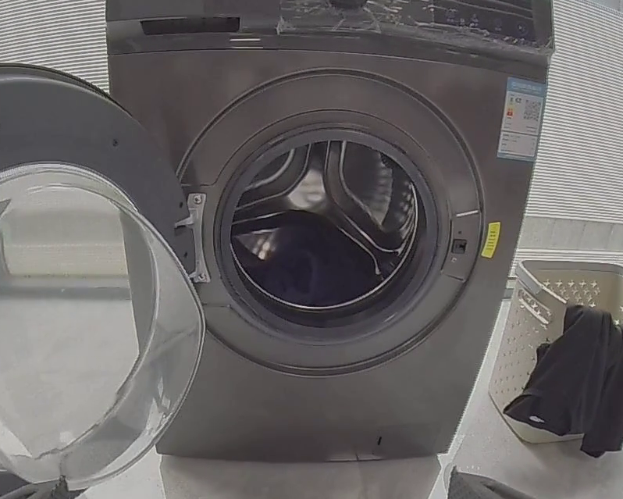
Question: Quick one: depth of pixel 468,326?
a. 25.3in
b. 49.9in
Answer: a

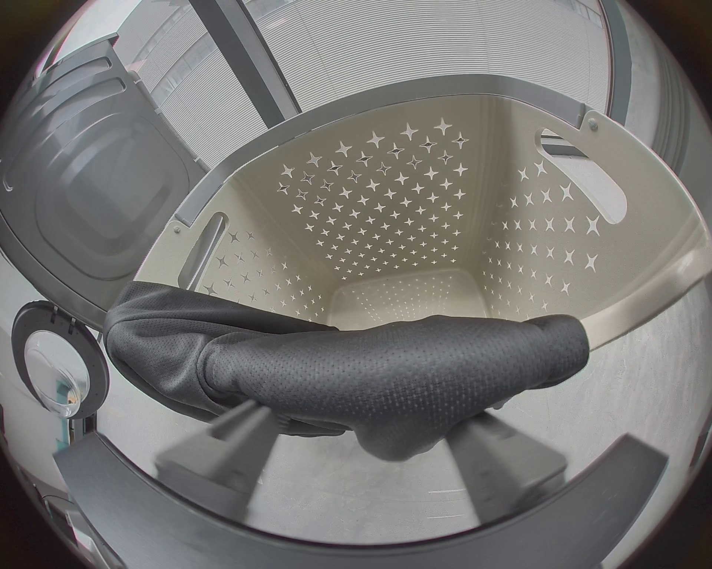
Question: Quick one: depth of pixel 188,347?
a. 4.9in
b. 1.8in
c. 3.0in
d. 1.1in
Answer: c

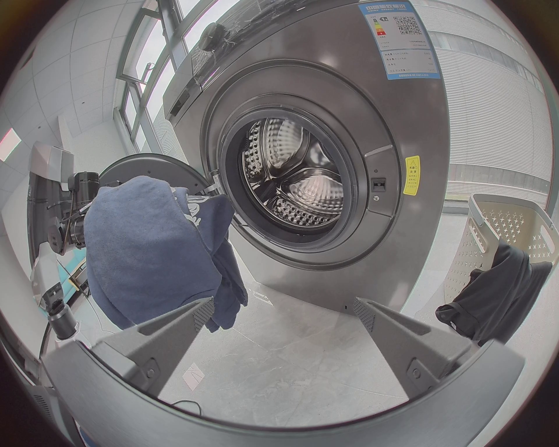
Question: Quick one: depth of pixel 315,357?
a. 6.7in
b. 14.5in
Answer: b

